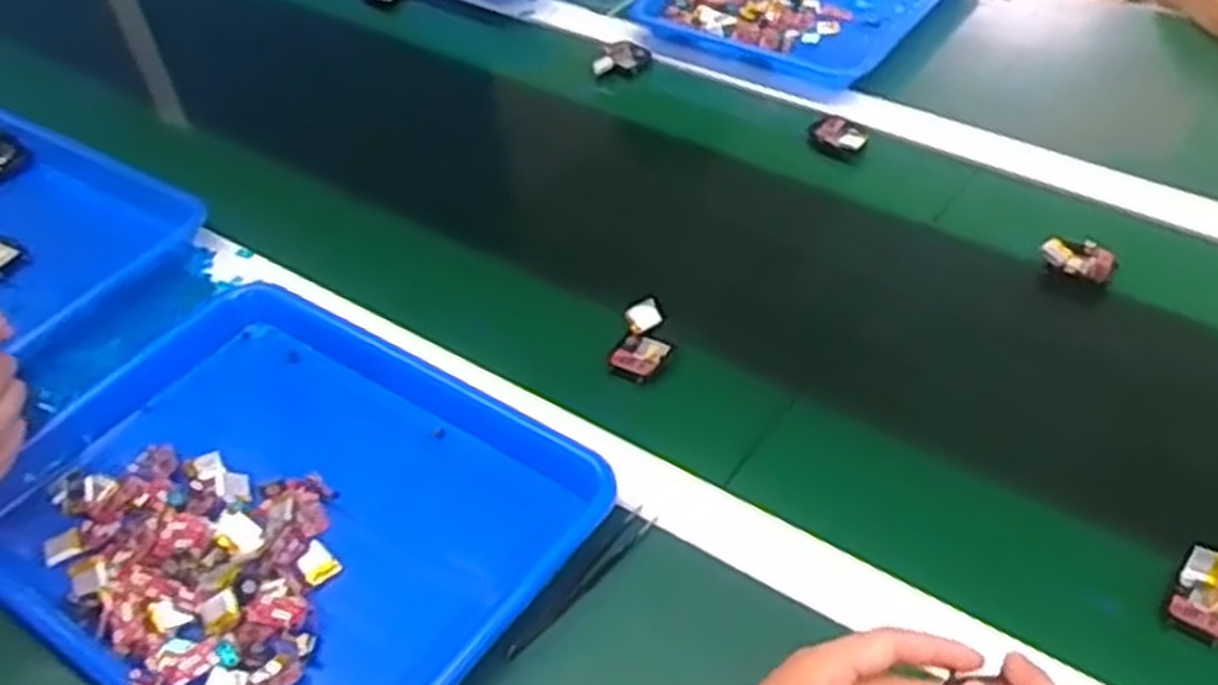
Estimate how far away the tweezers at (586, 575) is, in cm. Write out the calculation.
Edges: (642, 511), (502, 656)
Real size across the line of sight ~ 11.4 cm
Size in the image = sqrt((642 - 502)**2 + (656 - 511)**2) = 202 px
Focal length ~ 1020 px
Distance from the camera = focal length * real size / size in the image = 1020 * 11.4 / 202 = 57.6 cm
